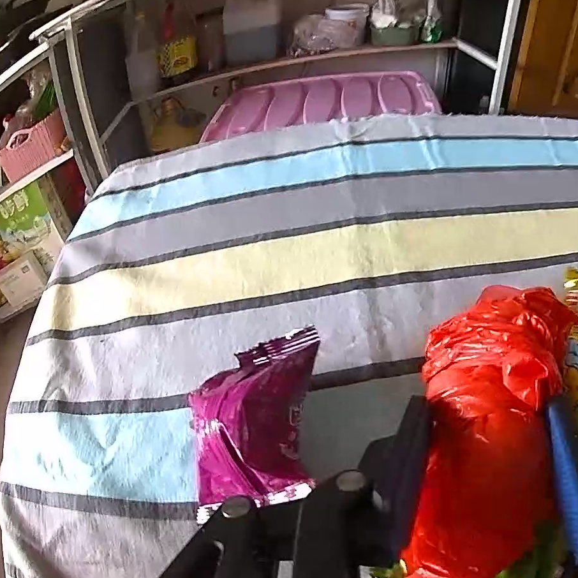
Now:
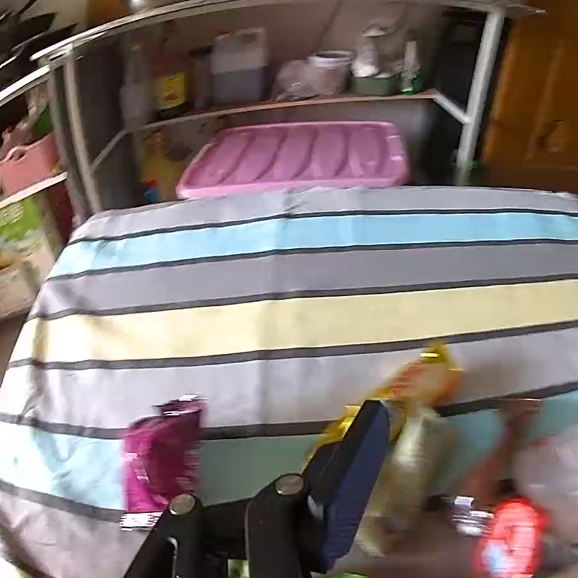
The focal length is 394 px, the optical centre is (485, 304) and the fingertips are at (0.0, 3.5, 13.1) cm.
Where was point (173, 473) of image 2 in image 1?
[273, 439]
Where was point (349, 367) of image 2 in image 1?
[474, 289]
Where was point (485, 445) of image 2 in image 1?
out of view
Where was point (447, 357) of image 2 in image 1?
out of view
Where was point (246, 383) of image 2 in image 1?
[347, 318]
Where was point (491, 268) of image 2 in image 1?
out of view
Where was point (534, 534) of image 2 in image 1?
out of view
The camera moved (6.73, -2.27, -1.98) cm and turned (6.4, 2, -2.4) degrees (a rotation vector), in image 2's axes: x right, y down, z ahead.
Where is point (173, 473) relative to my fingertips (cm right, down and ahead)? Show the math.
Match in image 1: (273, 439)
Lens distortion: too large to triangulate
Estimated depth ≈ 12.5 cm
Right of the camera ≈ -14.3 cm
Down from the camera ≈ 7.8 cm
Offset = (right, down, depth) - fingertips = (-14.3, 7.8, 12.5) - (0.0, 3.5, 13.1) = (-14.3, 4.3, -0.6) cm
Between the fingers? no
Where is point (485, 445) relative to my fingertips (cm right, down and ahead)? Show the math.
Match in image 1: out of view, so can't triangulate
Estimated depth ≈ 20.7 cm
Right of the camera ≈ 0.0 cm
Down from the camera ≈ 7.7 cm
Offset = (right, down, depth) - fingertips = (0.0, 7.7, 20.7) - (0.0, 3.5, 13.1) = (0.0, 4.2, 7.6) cm
Between the fingers? no
